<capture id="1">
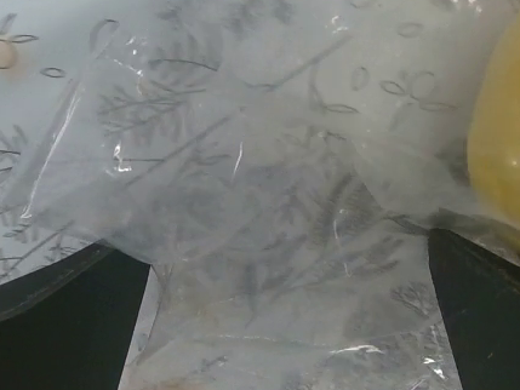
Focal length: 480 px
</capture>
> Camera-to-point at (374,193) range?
~14.3 centimetres
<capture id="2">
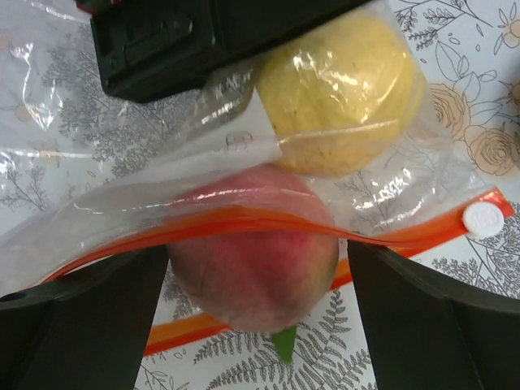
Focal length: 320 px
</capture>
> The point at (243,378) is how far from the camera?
~18.4 centimetres
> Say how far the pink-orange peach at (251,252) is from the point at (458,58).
~16.9 centimetres
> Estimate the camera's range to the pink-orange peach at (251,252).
~12.9 centimetres
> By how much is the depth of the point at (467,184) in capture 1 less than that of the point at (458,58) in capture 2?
4.6 centimetres
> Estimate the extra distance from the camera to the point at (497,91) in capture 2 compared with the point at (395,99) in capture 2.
~5.2 centimetres
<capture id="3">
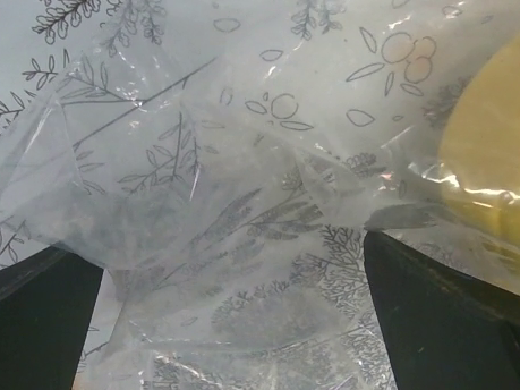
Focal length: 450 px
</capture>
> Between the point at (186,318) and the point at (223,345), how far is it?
~2.1 centimetres
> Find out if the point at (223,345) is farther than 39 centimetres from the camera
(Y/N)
N
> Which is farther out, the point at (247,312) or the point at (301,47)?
the point at (247,312)
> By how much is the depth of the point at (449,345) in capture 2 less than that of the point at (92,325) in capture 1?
4.3 centimetres
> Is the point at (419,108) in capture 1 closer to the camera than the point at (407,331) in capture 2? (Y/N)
N
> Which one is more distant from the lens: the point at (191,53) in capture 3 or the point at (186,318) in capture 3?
the point at (186,318) in capture 3
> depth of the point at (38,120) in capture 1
~14.1 centimetres
